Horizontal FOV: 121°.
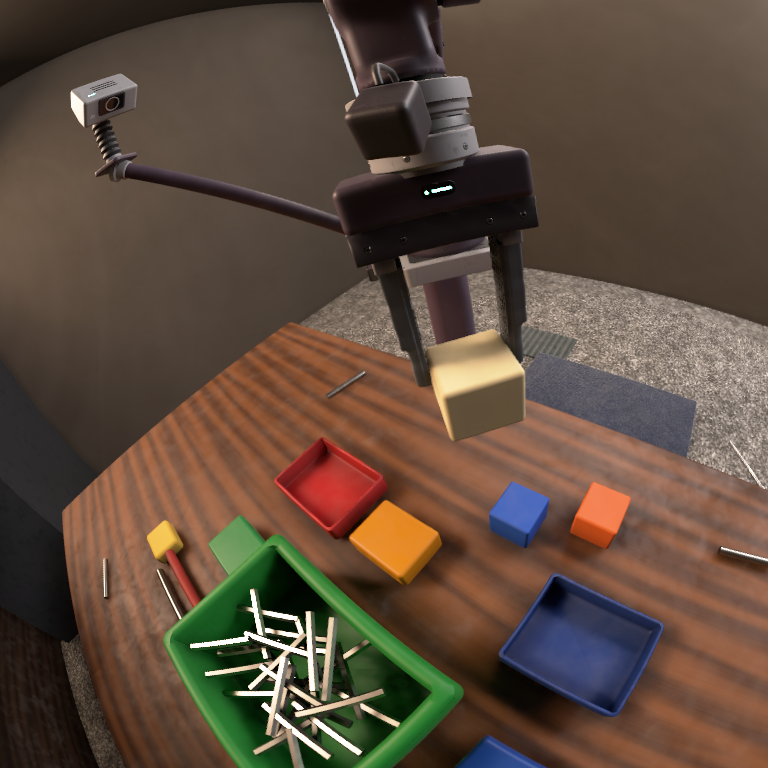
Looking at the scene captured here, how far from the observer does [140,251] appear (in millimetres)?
1741

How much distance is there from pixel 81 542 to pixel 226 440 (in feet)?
1.586

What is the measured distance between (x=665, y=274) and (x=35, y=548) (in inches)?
141.49

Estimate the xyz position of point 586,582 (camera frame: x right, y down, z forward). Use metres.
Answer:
(0.251, 0.246, 0.356)

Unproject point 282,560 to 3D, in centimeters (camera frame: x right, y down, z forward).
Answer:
(-12.7, 22.1, 40.6)

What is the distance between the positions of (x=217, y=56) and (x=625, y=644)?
3090 mm

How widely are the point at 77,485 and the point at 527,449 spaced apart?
2.151 metres

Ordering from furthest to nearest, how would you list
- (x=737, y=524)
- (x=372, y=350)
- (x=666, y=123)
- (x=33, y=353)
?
(x=33, y=353) → (x=666, y=123) → (x=372, y=350) → (x=737, y=524)

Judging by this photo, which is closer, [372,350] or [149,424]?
[372,350]

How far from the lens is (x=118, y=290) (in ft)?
5.624

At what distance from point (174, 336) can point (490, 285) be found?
7.142ft

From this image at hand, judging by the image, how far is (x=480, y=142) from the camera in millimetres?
2070

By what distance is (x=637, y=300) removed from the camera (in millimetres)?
1869

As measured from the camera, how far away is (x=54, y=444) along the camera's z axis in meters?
1.446

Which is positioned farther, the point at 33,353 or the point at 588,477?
the point at 33,353

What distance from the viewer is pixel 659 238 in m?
1.642

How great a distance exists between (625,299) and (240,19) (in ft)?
10.702

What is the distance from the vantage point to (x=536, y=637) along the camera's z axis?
0.323 metres

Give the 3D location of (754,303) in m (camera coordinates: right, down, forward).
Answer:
(2.247, -0.488, 1.339)

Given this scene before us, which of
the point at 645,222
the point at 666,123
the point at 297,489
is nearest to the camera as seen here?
the point at 297,489

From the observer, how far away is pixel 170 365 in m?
2.103

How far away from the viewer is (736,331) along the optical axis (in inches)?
55.23

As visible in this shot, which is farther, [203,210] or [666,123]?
[203,210]
